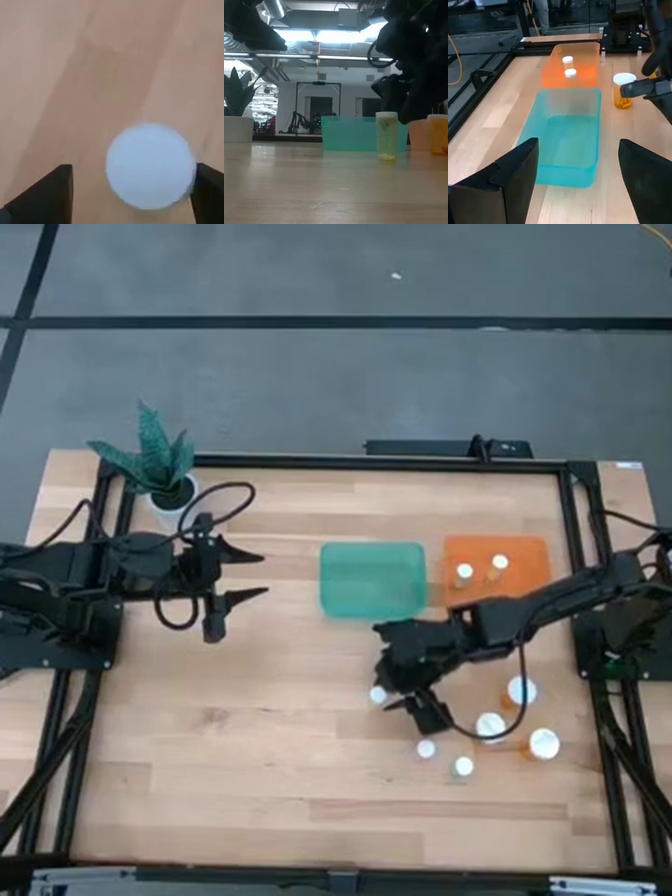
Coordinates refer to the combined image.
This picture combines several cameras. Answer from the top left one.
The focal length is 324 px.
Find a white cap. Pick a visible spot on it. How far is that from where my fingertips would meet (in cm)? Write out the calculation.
Where the fingertips would meet: pixel (137, 181), depth ≈ 10.9 cm
White cap: pixel (150, 166), depth ≈ 9.0 cm
Forward = object depth - fingertip depth = 9.0 - 10.9 = -1.9 cm
Right of the fingertips ≈ 0.2 cm
Down from the fingertips ≈ -0.8 cm
Distance = √(forward² + right² + down²) = √((-1.9)² + 0.2² + (-0.8)²) = 2.1 cm
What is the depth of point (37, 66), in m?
0.174
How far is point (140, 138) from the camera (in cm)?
9.4
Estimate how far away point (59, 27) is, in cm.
18.1
